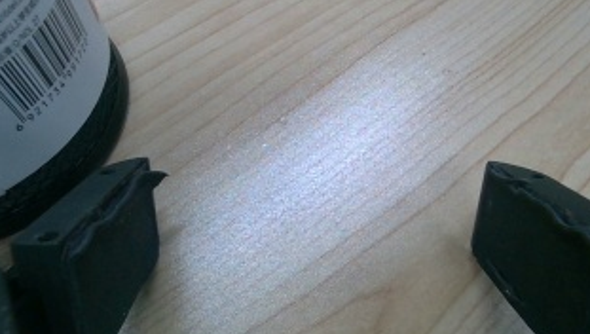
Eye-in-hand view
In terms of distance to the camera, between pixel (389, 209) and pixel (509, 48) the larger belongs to pixel (509, 48).
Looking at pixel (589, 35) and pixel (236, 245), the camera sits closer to pixel (236, 245).
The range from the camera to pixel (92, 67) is ten centimetres.
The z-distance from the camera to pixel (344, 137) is twelve centimetres.
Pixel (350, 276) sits ten centimetres from the camera.
